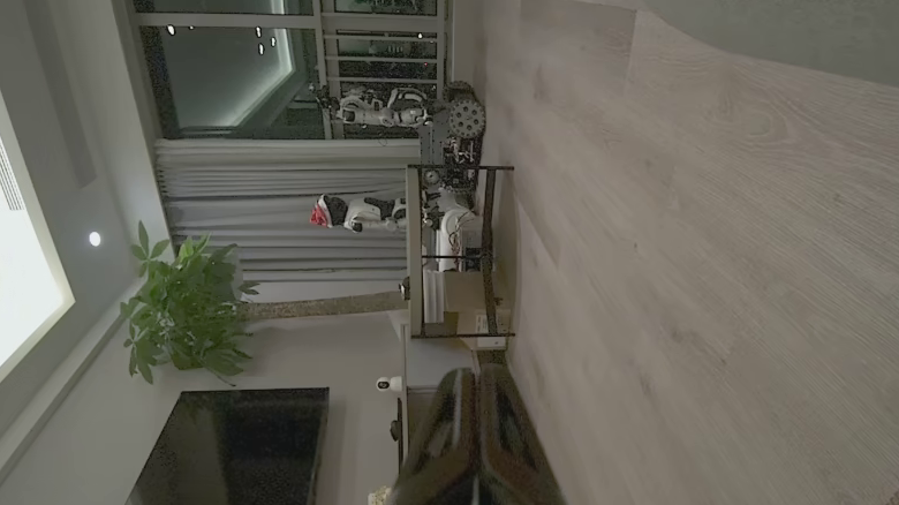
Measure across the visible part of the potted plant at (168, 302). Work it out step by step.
Physical size: about 82.1 cm
Endpoints: (126, 301), (245, 305)
Size in pixels = sqrt((245 - 126)^2 + (305 - 301)^2) = 119 px
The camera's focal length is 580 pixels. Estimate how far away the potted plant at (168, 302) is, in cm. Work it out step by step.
Distance = focal length * physical size / size in pixels = 580 * 82.1 / 119 = 400.2 cm
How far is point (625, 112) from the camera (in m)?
1.271
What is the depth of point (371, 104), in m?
3.399
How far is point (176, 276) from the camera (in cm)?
383.6
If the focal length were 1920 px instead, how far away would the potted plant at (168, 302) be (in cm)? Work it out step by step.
Distance = focal length * physical size / size in pixels = 1920 * 82.1 / 119 = 1324.6 cm
